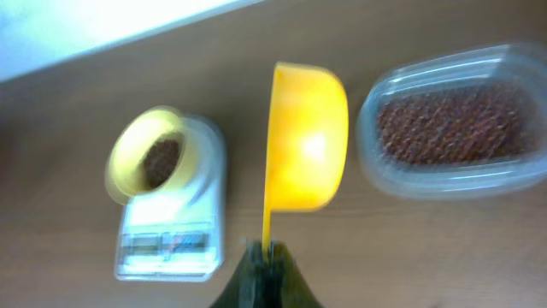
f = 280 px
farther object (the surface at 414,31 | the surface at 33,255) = the surface at 33,255
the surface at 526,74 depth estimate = 251 millimetres
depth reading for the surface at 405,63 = 372 millimetres
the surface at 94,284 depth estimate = 417 millimetres
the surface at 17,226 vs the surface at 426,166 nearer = the surface at 426,166
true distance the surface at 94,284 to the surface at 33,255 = 165 millimetres
